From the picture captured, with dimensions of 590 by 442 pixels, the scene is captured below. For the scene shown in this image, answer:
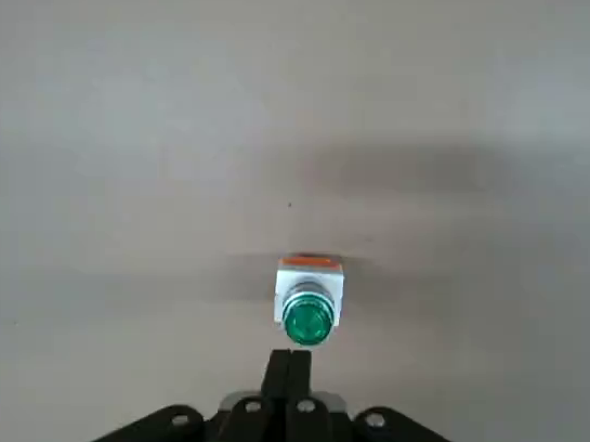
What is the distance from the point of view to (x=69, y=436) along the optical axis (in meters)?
0.301

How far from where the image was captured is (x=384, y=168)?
258 millimetres

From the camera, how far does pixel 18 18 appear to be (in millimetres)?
251

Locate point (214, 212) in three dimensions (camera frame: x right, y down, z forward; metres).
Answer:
(-0.050, -0.005, 0.267)

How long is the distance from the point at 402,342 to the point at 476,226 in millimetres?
92

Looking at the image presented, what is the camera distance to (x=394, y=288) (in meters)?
0.272

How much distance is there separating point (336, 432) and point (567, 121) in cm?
24.4

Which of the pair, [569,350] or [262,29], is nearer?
[262,29]

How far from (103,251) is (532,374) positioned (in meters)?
0.302

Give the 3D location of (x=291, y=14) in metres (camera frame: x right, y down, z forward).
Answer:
(-0.002, -0.118, 0.244)

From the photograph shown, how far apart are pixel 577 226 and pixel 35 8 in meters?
0.353

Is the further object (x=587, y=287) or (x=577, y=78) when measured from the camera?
(x=587, y=287)

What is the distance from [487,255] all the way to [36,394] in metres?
0.324

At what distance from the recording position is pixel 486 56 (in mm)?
244

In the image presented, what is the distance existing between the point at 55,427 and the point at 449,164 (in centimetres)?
32.6

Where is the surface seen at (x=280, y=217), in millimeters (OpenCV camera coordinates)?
(-9, -2, 266)

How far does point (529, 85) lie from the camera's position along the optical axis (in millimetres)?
246

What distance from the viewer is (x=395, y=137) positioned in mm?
255

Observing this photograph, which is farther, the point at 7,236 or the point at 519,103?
the point at 7,236

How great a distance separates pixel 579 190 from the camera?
256mm

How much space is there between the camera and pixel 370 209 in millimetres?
263
